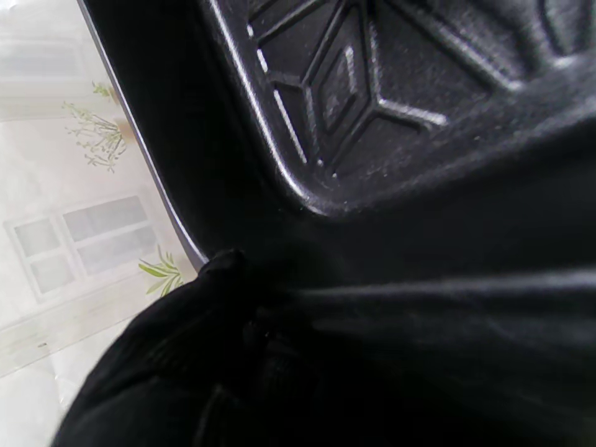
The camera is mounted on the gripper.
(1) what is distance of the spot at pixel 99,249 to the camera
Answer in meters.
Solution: 0.385 metres
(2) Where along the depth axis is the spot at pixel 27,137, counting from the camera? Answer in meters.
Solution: 0.368 metres
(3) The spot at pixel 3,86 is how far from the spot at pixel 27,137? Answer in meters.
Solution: 0.067 metres
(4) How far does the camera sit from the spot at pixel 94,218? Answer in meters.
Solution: 0.391 metres
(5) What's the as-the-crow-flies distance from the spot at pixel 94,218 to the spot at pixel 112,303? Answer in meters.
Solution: 0.106 metres
